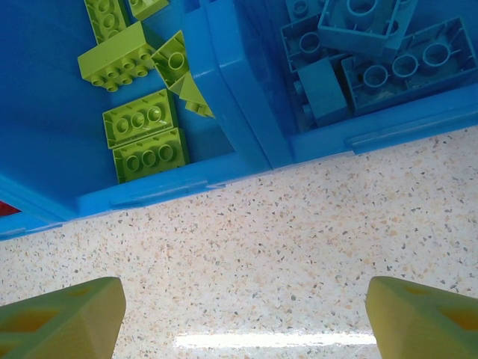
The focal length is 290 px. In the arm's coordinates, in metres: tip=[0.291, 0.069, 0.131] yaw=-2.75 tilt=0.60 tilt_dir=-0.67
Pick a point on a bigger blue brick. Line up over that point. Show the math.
Bigger blue brick: at (354, 26)
Spot straight below the gripper: (298, 239)
Gap right in the picture: about 0.040 m
Gap up in the picture: about 0.118 m
Picture right, in the arm's axes = (cos(yaw), sin(yaw)) = (cos(-2.75), sin(-2.75)) = (-0.924, -0.382)
Picture up, in the arm's axes = (-sin(yaw), cos(yaw)) = (0.382, -0.924)
Move = gap right * picture right + gap up * picture up = 0.040 * (-0.924, -0.382) + 0.118 * (0.382, -0.924) = (0.008, -0.124) m
Goal = tip + move = (0.291, 0.069) + (0.008, -0.124) = (0.299, -0.055) m
Length of the move = sqrt(0.008^2 + (-0.124)^2) = 0.124 m
Lined up before moving (within 0.02 m)? 0.124 >= 0.02, so no
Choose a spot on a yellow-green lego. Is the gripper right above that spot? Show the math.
Yellow-green lego: at (120, 59)
Spot straight below the gripper: (298, 239)
Gap right in the picture: about -0.125 m
Gap up in the picture: about 0.136 m
Picture right, in the arm's axes = (cos(yaw), sin(yaw)) = (cos(-2.75), sin(-2.75)) = (-0.924, -0.382)
Picture up, in the arm's axes = (-sin(yaw), cos(yaw)) = (0.382, -0.924)
Move = gap right * picture right + gap up * picture up = -0.125 * (-0.924, -0.382) + 0.136 * (0.382, -0.924) = (0.167, -0.078) m
Goal = tip + move = (0.291, 0.069) + (0.167, -0.078) = (0.458, -0.009) m
Length of the move = sqrt(0.167^2 + (-0.078)^2) = 0.184 m
Lined up (within 0.02 m)? 0.184 >= 0.02, so no
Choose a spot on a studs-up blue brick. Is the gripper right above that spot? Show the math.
Studs-up blue brick: at (317, 87)
Spot straight below the gripper: (298, 239)
Gap right in the picture: about 0.020 m
Gap up in the picture: about 0.095 m
Picture right, in the arm's axes = (cos(yaw), sin(yaw)) = (cos(-2.75), sin(-2.75)) = (-0.924, -0.382)
Picture up, in the arm's axes = (-sin(yaw), cos(yaw)) = (0.382, -0.924)
Move = gap right * picture right + gap up * picture up = 0.020 * (-0.924, -0.382) + 0.095 * (0.382, -0.924) = (0.018, -0.095) m
Goal = tip + move = (0.291, 0.069) + (0.018, -0.095) = (0.309, -0.026) m
Length of the move = sqrt(0.018^2 + (-0.095)^2) = 0.097 m
Lined up (within 0.02 m)? 0.097 >= 0.02, so no
